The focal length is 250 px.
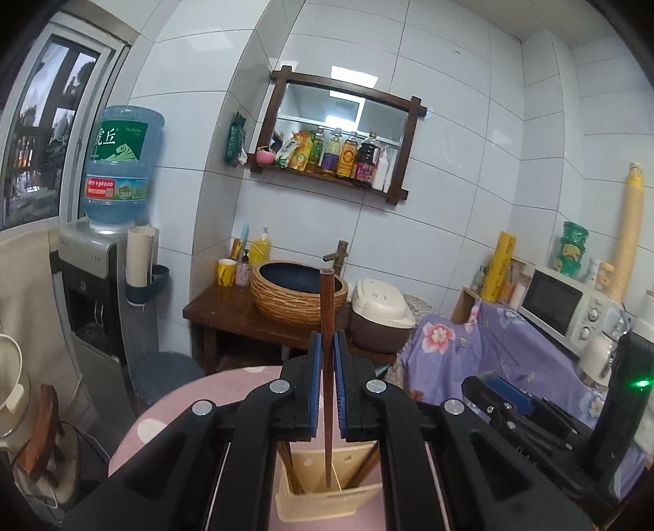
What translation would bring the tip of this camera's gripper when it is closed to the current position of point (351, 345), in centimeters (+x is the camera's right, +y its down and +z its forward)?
(8.5, 22.0, 73.9)

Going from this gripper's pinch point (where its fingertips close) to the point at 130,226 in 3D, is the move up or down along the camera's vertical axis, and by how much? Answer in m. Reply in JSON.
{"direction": "up", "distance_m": 0.195}

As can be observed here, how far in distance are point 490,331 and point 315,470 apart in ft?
3.436

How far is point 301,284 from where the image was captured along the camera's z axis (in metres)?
1.116

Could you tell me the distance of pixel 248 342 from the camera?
1.096 meters

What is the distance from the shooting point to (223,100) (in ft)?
2.154

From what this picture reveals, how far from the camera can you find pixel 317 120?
105.4cm

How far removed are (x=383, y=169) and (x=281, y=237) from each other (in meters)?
0.584

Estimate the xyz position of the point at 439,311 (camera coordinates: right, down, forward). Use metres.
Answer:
(0.648, 0.213, 1.347)

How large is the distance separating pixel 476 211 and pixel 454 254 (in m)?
0.278

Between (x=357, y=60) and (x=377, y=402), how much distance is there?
4.744 ft

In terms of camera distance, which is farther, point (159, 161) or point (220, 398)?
point (159, 161)

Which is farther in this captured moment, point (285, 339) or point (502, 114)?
point (502, 114)

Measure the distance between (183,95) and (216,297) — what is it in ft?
2.688

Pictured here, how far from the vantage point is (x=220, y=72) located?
61.5cm

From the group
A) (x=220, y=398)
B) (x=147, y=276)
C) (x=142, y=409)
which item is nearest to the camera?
(x=220, y=398)

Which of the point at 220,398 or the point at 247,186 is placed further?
the point at 247,186

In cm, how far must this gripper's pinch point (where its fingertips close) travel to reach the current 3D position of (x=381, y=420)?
6.6

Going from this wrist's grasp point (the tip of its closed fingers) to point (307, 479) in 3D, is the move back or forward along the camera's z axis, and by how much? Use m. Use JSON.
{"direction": "forward", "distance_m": 0.153}

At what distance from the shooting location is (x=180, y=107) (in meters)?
0.645

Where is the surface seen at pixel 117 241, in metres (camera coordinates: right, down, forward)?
(-0.617, -0.098, 0.542)

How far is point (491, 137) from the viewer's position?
1051 mm

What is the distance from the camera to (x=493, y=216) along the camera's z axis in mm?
1186

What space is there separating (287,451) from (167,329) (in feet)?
2.976

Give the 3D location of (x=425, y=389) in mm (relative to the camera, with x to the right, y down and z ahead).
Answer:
(360, 424, 806)

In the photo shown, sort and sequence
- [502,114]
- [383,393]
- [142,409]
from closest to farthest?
[383,393] < [142,409] < [502,114]

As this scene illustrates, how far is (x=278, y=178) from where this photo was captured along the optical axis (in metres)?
1.128
